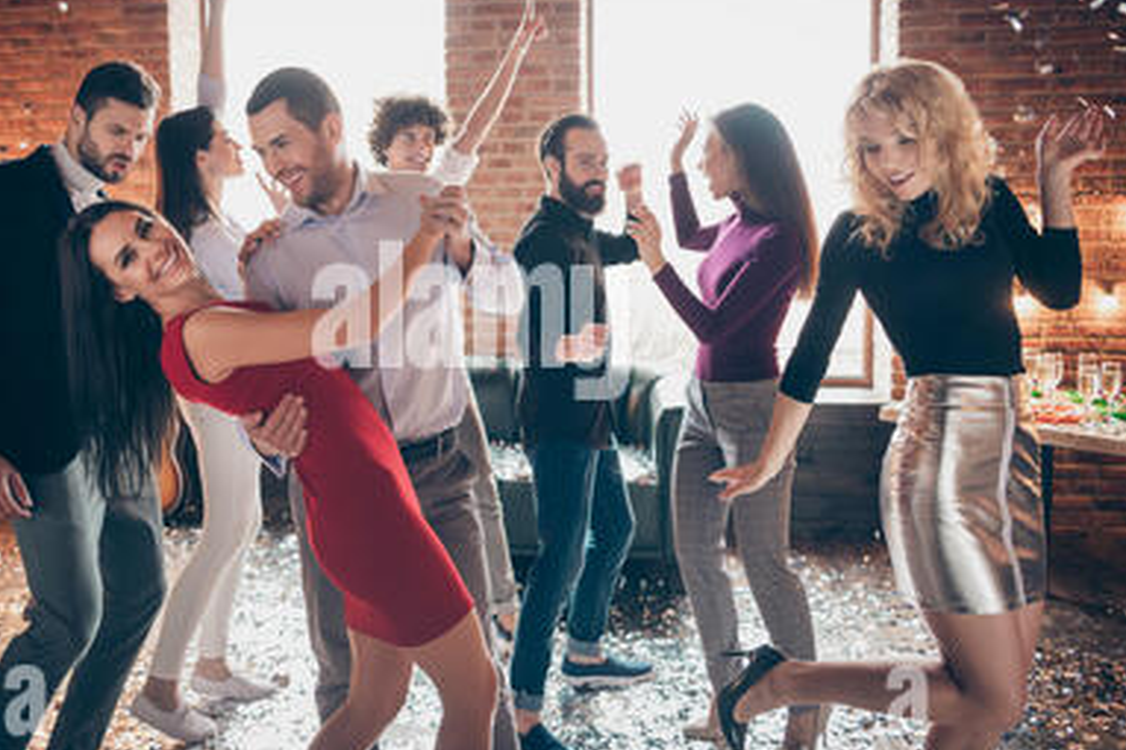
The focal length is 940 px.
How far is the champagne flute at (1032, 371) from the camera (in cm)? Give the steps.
Edge pixels: (1031, 350), (1033, 397)
True size ≈ 17.7 cm
Size in the image = sqrt((1033 - 1031)^2 + (397 - 350)^2) = 47 px
Distance = focal length * true size / size in the image = 940 * 17.7 / 47 = 354.0 cm
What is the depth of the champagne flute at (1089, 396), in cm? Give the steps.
Edge pixels: (1088, 362), (1088, 424)
True size ≈ 21.1 cm
Size in the image = 424 - 362 = 62 px
Distance = focal length * true size / size in the image = 940 * 21.1 / 62 = 319.9 cm
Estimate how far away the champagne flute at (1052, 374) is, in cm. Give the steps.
Edge pixels: (1053, 352), (1053, 402)
True size ≈ 17.7 cm
Size in the image = 402 - 352 = 50 px
Distance = focal length * true size / size in the image = 940 * 17.7 / 50 = 332.8 cm
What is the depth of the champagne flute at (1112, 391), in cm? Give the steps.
Edge pixels: (1114, 360), (1118, 431)
True size ≈ 24.8 cm
Size in the image = sqrt((1118 - 1114)^2 + (431 - 360)^2) = 71 px
Distance = focal length * true size / size in the image = 940 * 24.8 / 71 = 328.3 cm
